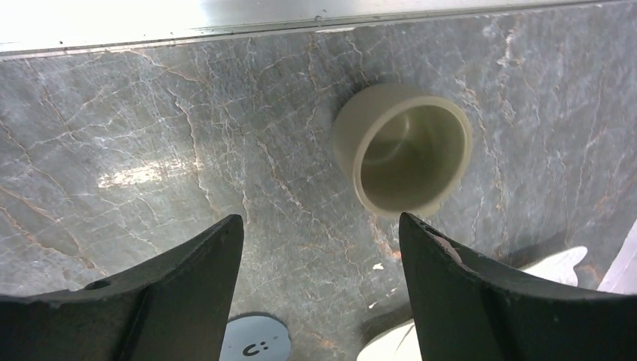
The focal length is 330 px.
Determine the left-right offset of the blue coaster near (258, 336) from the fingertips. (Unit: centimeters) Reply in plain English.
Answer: Centering the tool tip on the blue coaster near (258, 336) calls for a sideways translation of 5.2 cm to the left.
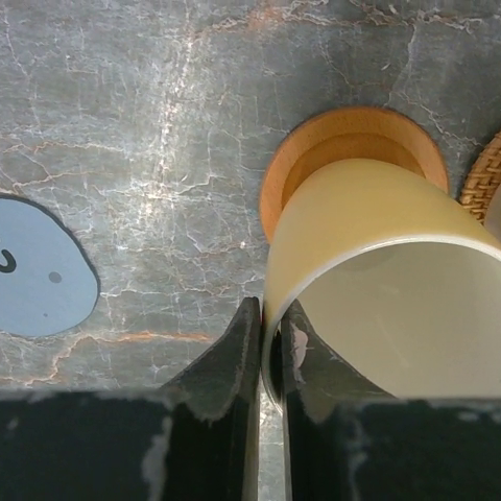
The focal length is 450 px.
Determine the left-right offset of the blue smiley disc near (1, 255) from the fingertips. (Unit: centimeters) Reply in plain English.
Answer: Centering the tool tip on the blue smiley disc near (1, 255) calls for a sideways translation of 14.1 cm to the left.
